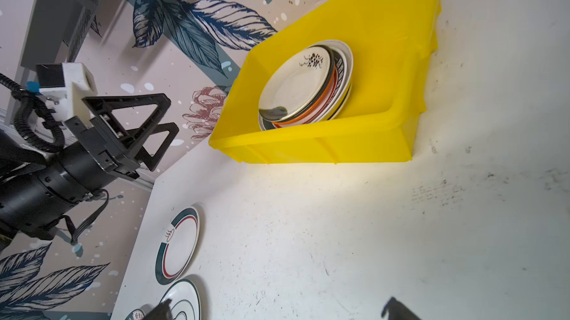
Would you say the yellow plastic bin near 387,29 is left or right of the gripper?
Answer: right
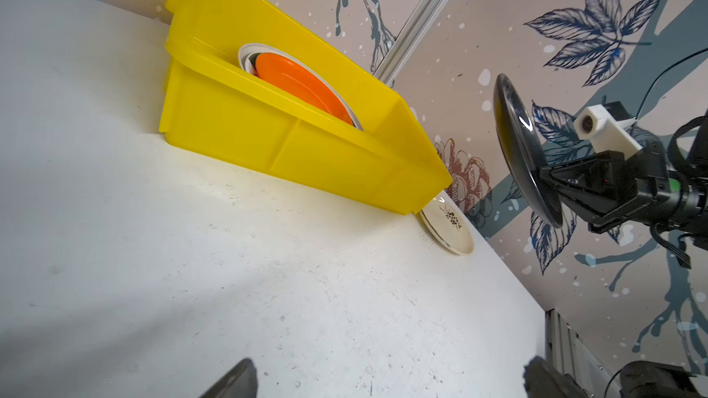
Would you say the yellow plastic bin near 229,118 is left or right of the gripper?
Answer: left
